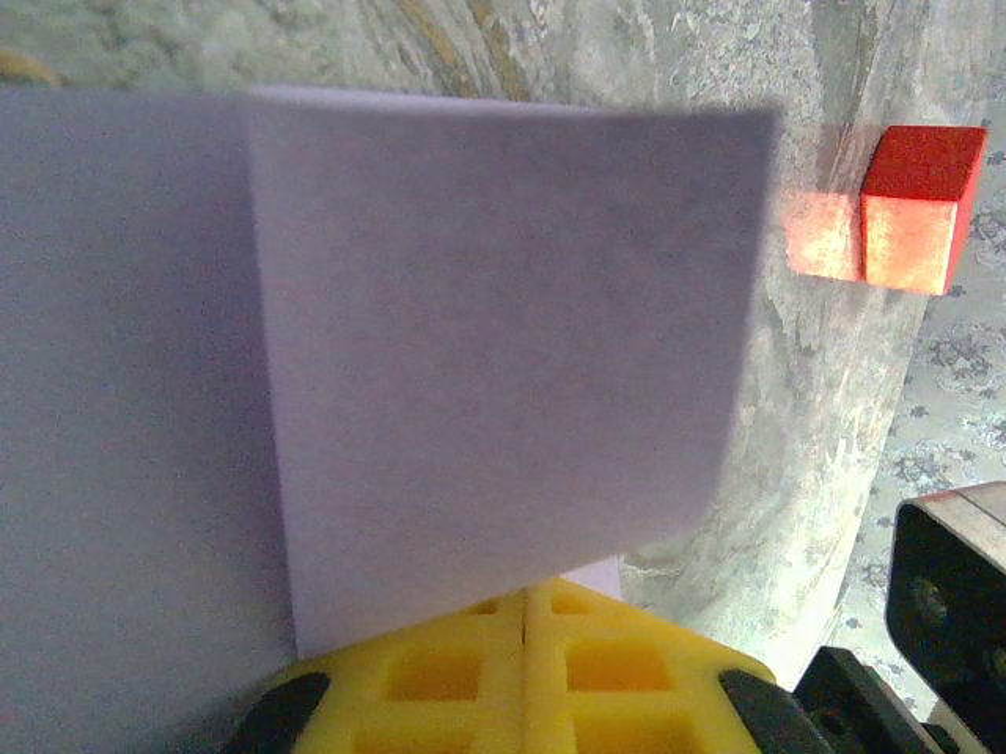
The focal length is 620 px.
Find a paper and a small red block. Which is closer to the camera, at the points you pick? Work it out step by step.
Paper: pixel (508, 286), depth ≈ 6.2 cm
Small red block: pixel (920, 184), depth ≈ 20.3 cm
Depths: 6.2 < 20.3
Answer: paper
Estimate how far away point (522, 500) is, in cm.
7.3
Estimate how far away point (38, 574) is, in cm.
4.4
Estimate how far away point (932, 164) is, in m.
0.20
